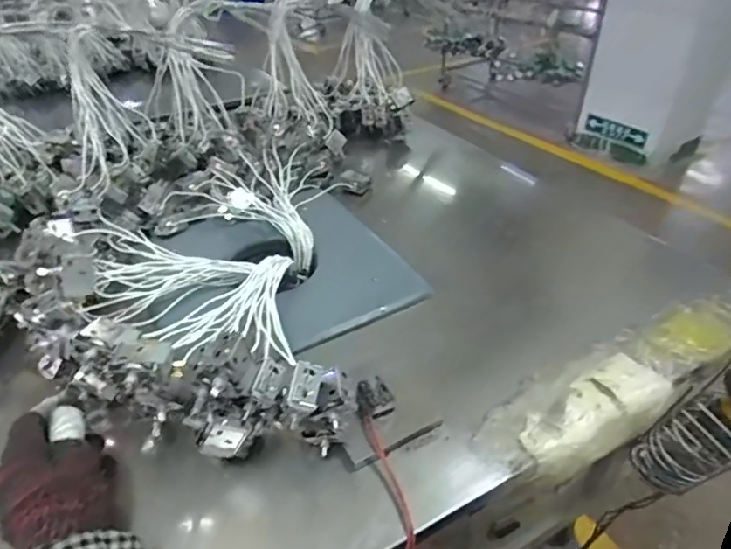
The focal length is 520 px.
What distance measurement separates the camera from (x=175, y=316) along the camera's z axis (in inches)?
24.86

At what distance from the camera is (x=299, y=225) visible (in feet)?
2.300

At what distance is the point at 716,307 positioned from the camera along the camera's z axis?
651mm

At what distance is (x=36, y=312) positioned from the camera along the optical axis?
0.505 meters

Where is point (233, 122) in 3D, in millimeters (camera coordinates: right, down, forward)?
(-250, -286, 959)

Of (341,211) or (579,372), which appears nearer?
(579,372)

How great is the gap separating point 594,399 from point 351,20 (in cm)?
77.7

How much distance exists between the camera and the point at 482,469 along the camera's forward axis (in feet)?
1.565

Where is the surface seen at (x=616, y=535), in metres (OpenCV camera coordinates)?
(0.624, 0.653, 1.341)

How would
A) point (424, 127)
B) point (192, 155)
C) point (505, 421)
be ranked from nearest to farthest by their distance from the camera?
point (505, 421) < point (192, 155) < point (424, 127)

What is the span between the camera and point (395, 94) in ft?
3.447

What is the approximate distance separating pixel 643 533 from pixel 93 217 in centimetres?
145.3

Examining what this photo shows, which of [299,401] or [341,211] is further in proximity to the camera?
[341,211]

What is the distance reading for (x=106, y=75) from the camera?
201.7cm

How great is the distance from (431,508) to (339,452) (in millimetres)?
93

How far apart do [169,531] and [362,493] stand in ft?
0.645

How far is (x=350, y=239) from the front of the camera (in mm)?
807

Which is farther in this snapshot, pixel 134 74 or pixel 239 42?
pixel 134 74

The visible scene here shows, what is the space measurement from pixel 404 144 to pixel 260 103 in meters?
0.299

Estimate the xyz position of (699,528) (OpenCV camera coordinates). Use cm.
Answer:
(83.1, 63.5, 135.4)

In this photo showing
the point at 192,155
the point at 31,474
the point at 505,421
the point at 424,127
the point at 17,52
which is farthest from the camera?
the point at 17,52

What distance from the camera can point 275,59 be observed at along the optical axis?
949 mm

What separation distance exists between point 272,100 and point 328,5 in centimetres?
19.8
